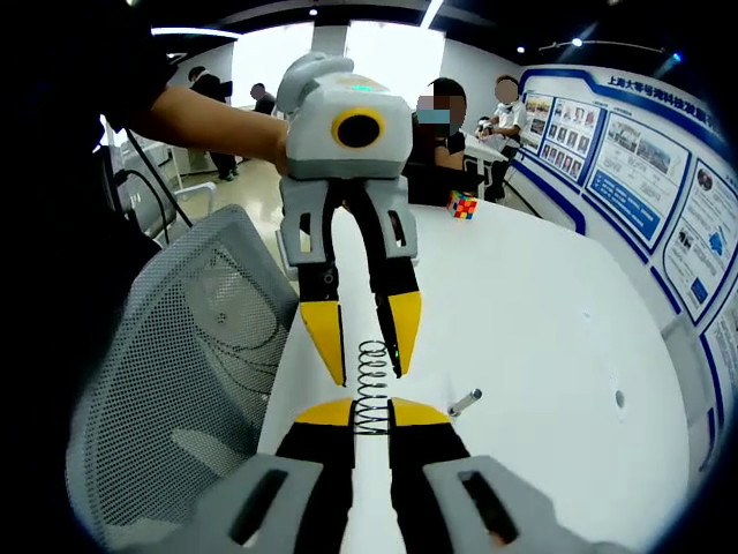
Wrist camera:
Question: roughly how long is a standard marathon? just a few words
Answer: about 42.2 kilometres

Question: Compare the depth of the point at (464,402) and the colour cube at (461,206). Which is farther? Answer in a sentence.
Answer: The colour cube is farther.

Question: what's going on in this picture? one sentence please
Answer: two grippers with yellow-tipped jaws are meeting around a metal coil over a white table, in a room with people and wall displays in the background.

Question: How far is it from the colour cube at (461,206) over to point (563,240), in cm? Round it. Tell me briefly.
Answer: 44 cm

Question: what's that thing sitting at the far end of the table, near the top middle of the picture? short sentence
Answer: it's a colourful puzzle cube.

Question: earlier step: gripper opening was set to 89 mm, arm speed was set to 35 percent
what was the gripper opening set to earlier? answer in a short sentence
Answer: the gripper opening was set to 89 mm.

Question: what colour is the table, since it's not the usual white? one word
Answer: white

